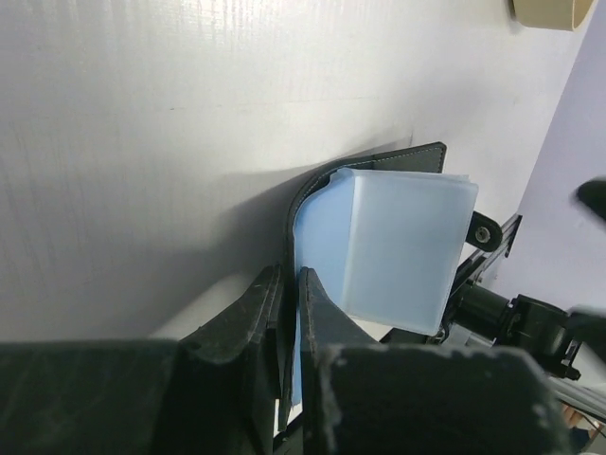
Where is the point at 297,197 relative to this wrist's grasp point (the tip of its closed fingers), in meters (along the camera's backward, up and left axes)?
(-0.013, 0.031, -0.001)

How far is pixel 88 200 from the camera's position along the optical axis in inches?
3.97

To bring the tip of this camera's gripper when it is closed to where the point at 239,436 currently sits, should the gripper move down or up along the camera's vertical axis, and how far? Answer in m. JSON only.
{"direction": "down", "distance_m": 0.017}

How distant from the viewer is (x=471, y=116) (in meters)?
0.303

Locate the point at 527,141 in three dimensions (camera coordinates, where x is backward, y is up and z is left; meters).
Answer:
(-0.518, 0.126, -0.312)

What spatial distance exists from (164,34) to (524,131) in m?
0.497

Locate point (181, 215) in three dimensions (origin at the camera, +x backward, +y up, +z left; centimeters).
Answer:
(-12.6, 0.5, 4.3)

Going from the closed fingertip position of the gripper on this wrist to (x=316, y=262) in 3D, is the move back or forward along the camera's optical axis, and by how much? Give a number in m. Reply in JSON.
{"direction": "forward", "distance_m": 0.021}

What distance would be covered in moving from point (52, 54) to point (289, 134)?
84 mm

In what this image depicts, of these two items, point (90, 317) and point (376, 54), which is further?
point (376, 54)

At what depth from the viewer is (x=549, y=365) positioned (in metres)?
0.420

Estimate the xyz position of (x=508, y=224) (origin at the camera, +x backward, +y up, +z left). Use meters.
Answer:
(-0.672, 0.013, -0.369)

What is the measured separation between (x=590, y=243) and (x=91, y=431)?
81.6 centimetres

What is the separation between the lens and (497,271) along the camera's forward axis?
0.758m

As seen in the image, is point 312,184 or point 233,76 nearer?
point 233,76

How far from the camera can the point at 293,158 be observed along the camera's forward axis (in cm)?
15.8

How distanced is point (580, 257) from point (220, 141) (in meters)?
0.765

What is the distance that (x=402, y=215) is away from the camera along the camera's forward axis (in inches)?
7.56

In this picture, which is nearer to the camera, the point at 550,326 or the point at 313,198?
the point at 313,198

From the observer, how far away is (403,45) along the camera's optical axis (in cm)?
18.9

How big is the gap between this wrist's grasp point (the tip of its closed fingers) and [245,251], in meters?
0.024

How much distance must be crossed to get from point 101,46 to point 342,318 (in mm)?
89

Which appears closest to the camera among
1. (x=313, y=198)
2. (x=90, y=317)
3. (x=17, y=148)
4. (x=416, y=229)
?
(x=17, y=148)

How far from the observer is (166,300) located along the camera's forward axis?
13.5 centimetres

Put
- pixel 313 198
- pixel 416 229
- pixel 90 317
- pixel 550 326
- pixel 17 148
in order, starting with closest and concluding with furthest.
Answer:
pixel 17 148 < pixel 90 317 < pixel 313 198 < pixel 416 229 < pixel 550 326

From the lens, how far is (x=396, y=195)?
7.47 inches

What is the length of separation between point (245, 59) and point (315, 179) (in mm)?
62
